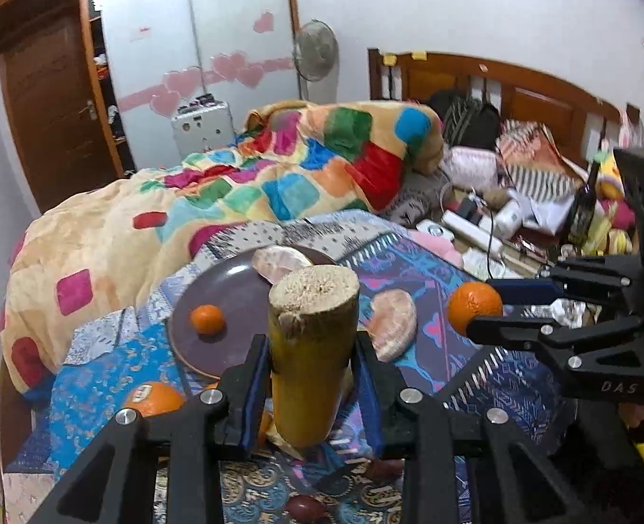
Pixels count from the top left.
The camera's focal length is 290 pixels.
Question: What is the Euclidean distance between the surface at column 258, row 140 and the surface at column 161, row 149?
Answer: 1091 mm

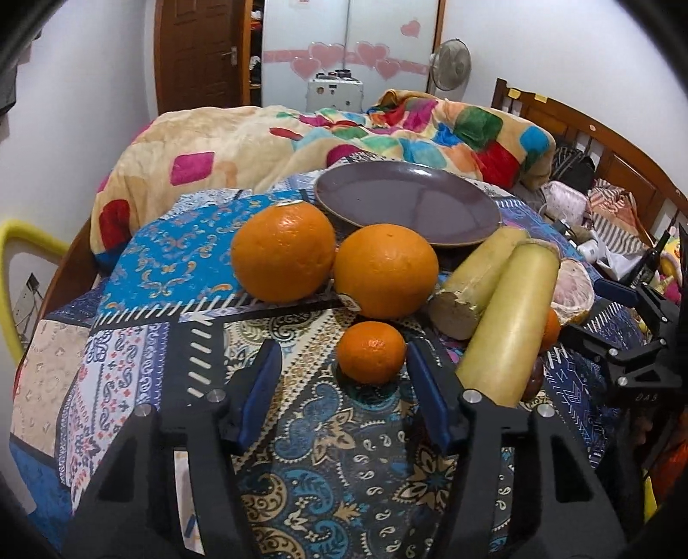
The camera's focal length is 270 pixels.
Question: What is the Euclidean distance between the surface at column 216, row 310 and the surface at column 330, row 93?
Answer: 1695 mm

